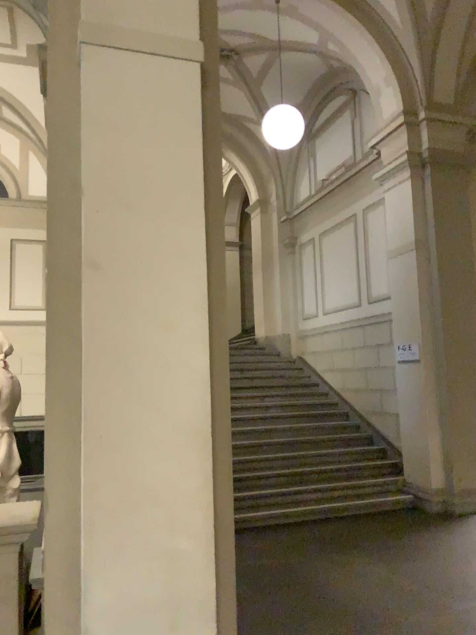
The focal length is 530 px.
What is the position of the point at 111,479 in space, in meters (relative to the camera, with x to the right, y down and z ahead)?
(-0.53, 0.68, 2.18)

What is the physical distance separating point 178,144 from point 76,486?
1595 mm

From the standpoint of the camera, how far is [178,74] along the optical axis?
2479mm

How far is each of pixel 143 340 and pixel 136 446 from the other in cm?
45

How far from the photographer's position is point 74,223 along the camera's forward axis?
240cm

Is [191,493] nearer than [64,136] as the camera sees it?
Yes

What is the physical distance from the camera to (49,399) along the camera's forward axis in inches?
91.3

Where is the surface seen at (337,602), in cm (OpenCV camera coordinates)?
(69, 201, 368)

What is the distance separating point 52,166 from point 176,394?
1214 millimetres

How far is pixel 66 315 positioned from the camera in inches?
92.8

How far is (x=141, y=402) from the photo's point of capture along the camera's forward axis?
7.41ft

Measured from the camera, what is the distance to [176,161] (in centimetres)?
242

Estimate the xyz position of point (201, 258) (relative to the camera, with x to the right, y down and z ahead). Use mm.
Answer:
(-174, -263, 2398)

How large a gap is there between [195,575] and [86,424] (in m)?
0.79

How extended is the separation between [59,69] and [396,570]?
4122 millimetres

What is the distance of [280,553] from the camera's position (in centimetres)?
465

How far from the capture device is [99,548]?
2133 mm

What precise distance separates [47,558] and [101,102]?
6.56 ft

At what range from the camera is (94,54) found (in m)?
2.37
